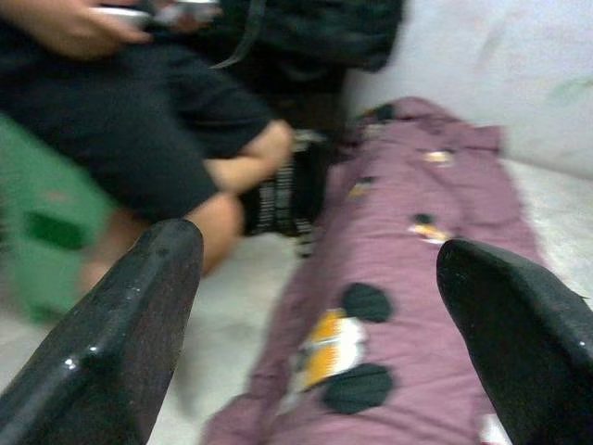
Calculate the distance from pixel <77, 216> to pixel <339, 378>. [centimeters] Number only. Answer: 65.6
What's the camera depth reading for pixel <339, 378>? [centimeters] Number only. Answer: 47.8
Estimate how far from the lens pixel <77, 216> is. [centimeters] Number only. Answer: 80.6
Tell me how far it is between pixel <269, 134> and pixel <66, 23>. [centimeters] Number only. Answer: 43.1
